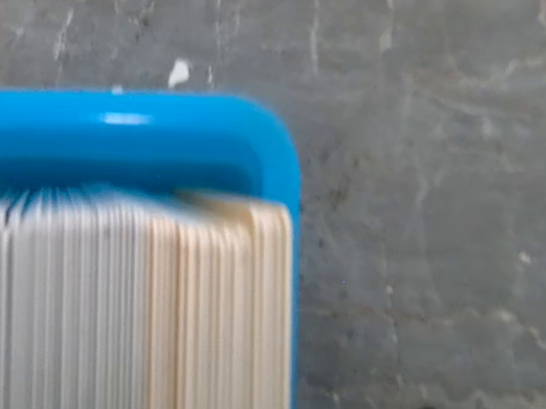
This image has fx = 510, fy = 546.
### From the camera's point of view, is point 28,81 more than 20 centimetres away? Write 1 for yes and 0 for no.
0

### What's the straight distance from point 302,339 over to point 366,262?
2.2 centimetres.

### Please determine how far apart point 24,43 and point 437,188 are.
10.5 centimetres.

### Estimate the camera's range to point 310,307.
12.2 centimetres.

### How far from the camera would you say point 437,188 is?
11.8 centimetres.

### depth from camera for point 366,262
12.1 centimetres.

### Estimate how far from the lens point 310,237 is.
12.1 centimetres.

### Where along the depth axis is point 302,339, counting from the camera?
12.3 centimetres.

